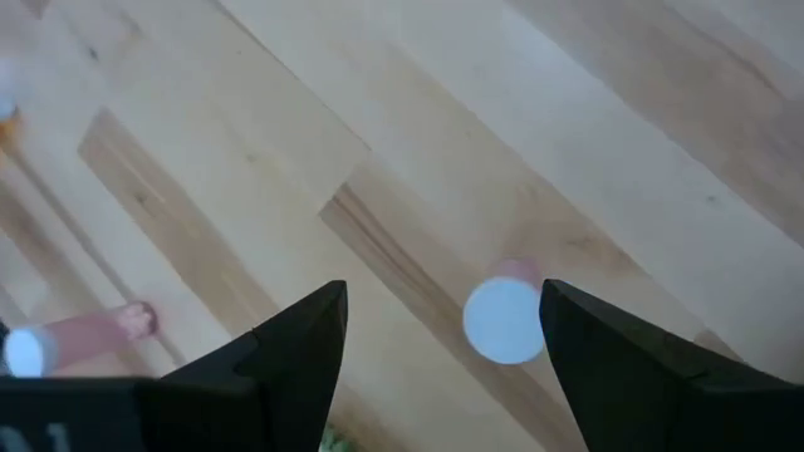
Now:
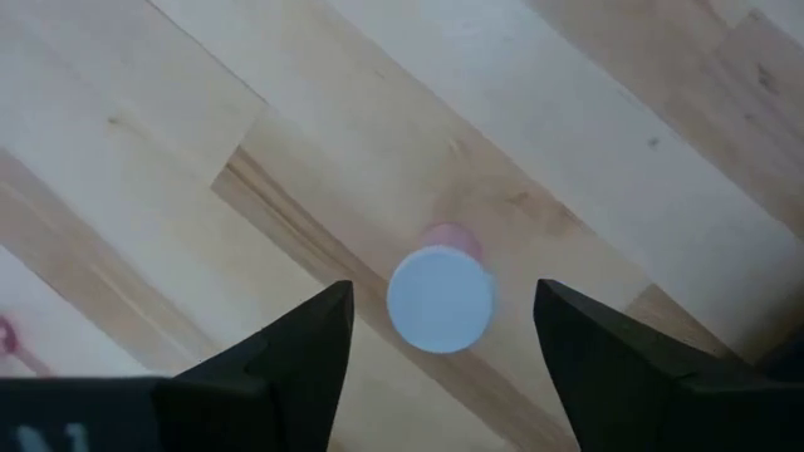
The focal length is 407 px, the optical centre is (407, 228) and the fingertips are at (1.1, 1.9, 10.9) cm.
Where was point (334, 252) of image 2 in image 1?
[416, 277]
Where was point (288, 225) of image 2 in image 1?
[380, 252]
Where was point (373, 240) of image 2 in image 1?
[450, 269]
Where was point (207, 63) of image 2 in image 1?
[325, 115]
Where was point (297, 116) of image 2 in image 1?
[394, 161]
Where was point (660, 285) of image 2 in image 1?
[714, 331]
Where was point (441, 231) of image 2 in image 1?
[509, 265]
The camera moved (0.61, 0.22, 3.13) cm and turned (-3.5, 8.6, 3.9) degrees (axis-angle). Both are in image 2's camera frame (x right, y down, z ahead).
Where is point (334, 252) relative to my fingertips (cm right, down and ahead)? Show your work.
Match in image 1: (416, 277)
Lens distortion: small
Without the rotation = (416, 277) rotated by (3.5, -8.6, -3.9) degrees = (357, 254)
Shift in x = 357 - 334 = 23 px
Pixels from centre = 357 - 407 = -50 px
Depth = (focal length * move right - pixels from centre * move ahead) / shift = (407 * 0.61 - (-50) * 3.13) / 23 = (248.27 - (-156.5)) / 23 = 404.77 / 23 = 17.6 cm
Right of the camera = (x - centre x) * depth / focal length = (334 - 407) * 17.6 / 407 = -3.2 cm
Down from the camera = (y - centre y) * depth / focal length = (252 - 228) * 17.6 / 407 = 1.0 cm
From the fingertips = (right, down, depth) - fingertips = (-3.2, 1.0, 17.6) - (1.1, 1.9, 10.9) = (-4.3, -0.9, 6.7) cm
Between the fingers? no
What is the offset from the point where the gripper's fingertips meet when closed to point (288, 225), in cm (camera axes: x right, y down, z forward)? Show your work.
Match in image 1: (380, 252)
Lens distortion: small
Without the rotation = (380, 252) rotated by (3.5, -8.6, -3.9) degrees = (319, 231)
Shift in x = 319 - 288 = 31 px
Pixels from centre = 319 - 407 = -88 px
Depth = (focal length * move right - pixels from centre * move ahead) / shift = (407 * 0.61 - (-88) * 3.13) / 31 = (248.27 - (-275.44)) / 31 = 523.71 / 31 = 16.9 cm
Right of the camera = (x - centre x) * depth / focal length = (288 - 407) * 16.9 / 407 = -4.9 cm
Down from the camera = (y - centre y) * depth / focal length = (225 - 228) * 16.9 / 407 = -0.1 cm
From the fingertips = (right, down, depth) - fingertips = (-4.9, -0.1, 16.9) - (1.1, 1.9, 10.9) = (-6.0, -2.0, 6.0) cm
Between the fingers? no
